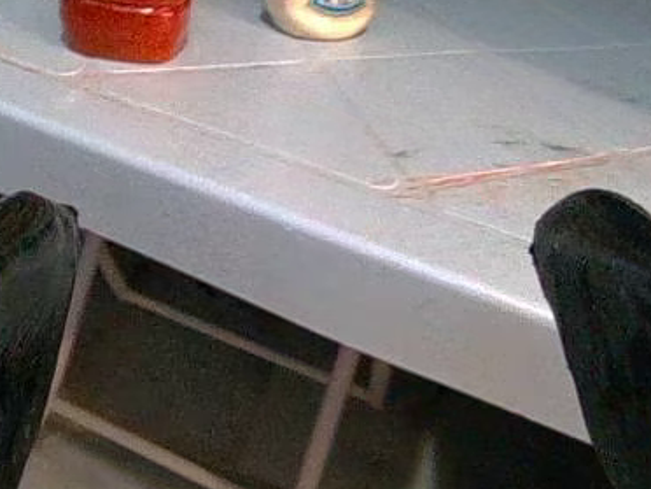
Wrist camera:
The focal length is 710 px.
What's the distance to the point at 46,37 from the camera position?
About 30.6 cm.

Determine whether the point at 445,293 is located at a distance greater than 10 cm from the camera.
Yes.

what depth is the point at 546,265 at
About 10.1 cm.

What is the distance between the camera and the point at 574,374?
About 9.6 cm.

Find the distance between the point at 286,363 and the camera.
About 97.1 cm.

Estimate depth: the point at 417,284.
About 21.9 cm.

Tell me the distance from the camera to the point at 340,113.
About 29.7 cm.

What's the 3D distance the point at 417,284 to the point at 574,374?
About 12.4 cm.

